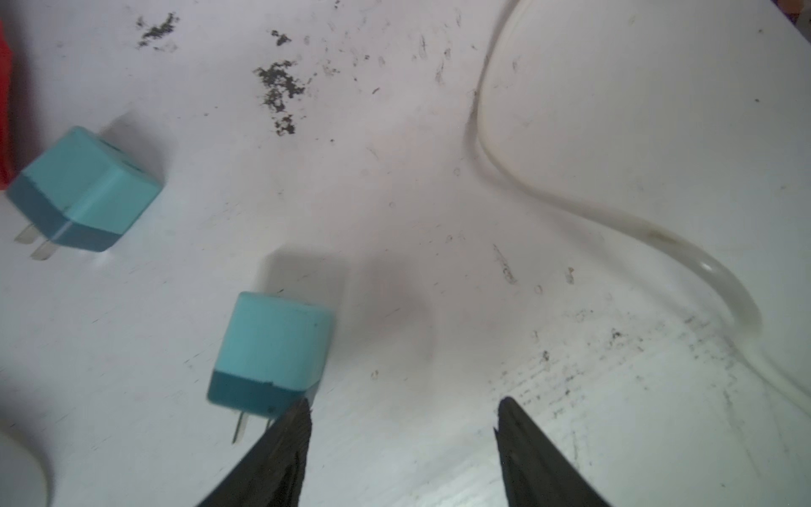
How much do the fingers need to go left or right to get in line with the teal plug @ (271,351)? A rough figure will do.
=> 2 in to the left or so.
